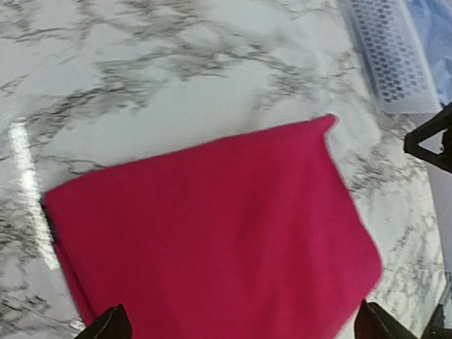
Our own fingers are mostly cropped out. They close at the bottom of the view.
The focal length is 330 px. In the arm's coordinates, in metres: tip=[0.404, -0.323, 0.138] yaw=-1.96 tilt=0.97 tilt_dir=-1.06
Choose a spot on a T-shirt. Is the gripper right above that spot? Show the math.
T-shirt: pixel (214, 245)
Spot straight below the gripper: (114, 285)
Error right in the picture ≈ 0.072 m
Error up in the picture ≈ 0.025 m
Picture right, in the arm's axes = (cos(yaw), sin(yaw)) = (cos(-1.96), sin(-1.96)) = (-0.379, -0.925)
Picture up, in the arm's axes = (-sin(yaw), cos(yaw)) = (0.925, -0.379)
Move = error right · picture right + error up · picture up = 0.072 · (-0.379, -0.925) + 0.025 · (0.925, -0.379) = (-0.004, -0.076) m
New position = tip + move = (0.404, -0.323) + (-0.004, -0.076) = (0.400, -0.399) m
Distance to move = √((-0.004)² + (-0.076)²) = 0.076 m
Lined up (within 0.02 m)? 0.076 ≥ 0.02, so no
